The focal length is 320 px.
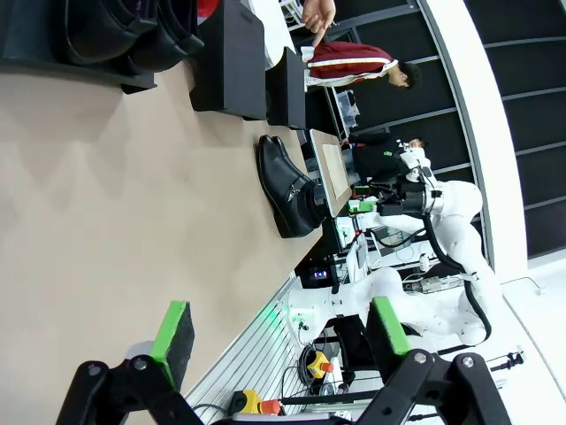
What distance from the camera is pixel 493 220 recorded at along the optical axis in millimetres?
4267

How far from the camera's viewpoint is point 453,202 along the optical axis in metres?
0.740

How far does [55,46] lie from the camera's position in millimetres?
207

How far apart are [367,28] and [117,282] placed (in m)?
5.329

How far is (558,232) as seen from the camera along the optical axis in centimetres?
388.5

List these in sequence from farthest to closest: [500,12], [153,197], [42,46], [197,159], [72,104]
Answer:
[500,12]
[197,159]
[153,197]
[72,104]
[42,46]

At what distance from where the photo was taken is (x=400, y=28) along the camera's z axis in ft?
13.753

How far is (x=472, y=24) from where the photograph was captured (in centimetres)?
356.1

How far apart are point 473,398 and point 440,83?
5.197 m

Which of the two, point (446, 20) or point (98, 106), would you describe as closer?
point (98, 106)

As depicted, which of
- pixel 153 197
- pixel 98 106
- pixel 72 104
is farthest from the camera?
pixel 153 197

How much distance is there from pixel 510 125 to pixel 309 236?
4556 millimetres

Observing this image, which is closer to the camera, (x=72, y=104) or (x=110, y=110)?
(x=72, y=104)

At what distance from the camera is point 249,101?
63.0cm

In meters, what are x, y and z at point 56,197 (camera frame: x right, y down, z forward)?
(-0.227, -0.020, 0.266)

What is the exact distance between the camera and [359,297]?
39.60 inches

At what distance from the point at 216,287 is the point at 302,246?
0.485 metres

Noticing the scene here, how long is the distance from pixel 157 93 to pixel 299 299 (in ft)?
2.719

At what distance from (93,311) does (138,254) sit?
0.323 feet

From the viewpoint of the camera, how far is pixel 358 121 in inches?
191.87

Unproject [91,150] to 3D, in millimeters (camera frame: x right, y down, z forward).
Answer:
(-220, -76, 319)

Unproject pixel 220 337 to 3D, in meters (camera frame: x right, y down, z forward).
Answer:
(-0.098, 0.190, 0.477)

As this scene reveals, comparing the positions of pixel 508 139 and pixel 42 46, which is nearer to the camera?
pixel 42 46
